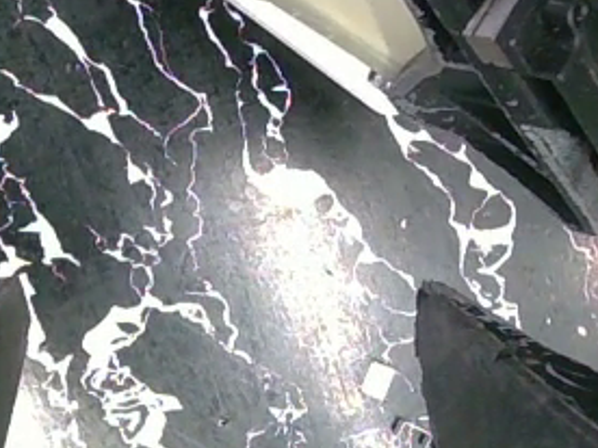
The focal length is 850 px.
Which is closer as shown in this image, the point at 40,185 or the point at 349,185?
the point at 40,185

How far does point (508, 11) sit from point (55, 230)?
0.181 metres

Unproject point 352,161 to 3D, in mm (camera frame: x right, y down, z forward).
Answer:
(18, -23, 304)

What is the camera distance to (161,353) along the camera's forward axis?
0.957 ft

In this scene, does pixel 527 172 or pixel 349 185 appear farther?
pixel 349 185

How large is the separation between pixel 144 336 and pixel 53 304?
0.108ft

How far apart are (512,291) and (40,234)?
0.175 metres

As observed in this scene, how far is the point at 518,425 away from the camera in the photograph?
10.1 cm

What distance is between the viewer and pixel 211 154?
0.951ft

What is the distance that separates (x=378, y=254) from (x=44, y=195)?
12.0cm

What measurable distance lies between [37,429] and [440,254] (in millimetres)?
156

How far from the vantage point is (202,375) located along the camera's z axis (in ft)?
0.973

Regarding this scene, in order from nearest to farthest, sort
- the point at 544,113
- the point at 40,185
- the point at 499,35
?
the point at 499,35, the point at 544,113, the point at 40,185

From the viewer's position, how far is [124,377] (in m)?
0.289

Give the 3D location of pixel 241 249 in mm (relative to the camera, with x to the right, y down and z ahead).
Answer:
(-21, 9, 296)

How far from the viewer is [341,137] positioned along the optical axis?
303mm

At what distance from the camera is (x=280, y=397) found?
1.002 ft

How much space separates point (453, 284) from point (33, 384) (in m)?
0.155

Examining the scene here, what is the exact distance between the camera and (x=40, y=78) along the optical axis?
27.1cm

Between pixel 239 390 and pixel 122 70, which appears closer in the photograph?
pixel 122 70

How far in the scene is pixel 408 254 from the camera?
314 mm

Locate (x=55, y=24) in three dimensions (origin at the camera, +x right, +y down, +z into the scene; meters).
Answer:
(-0.081, -0.066, 0.271)

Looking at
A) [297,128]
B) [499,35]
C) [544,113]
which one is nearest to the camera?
[499,35]
